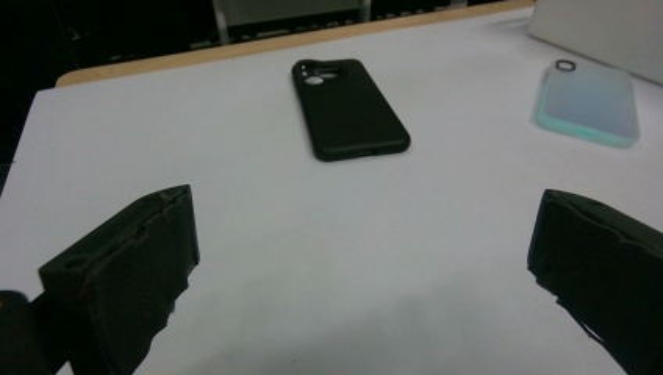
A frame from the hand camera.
camera-to-pixel (283, 269) distance: 19.0 cm
camera-to-pixel (369, 352) distance: 15.8 cm
camera-to-pixel (143, 339) distance: 6.9 cm
camera-to-pixel (368, 286) distance: 18.2 cm
camera-to-pixel (28, 278) distance: 18.4 cm
camera-to-pixel (28, 133) distance: 28.7 cm
3D dist pixel (368, 286) to pixel (28, 133): 31.3 cm
pixel (388, 357) observed depth: 15.6 cm
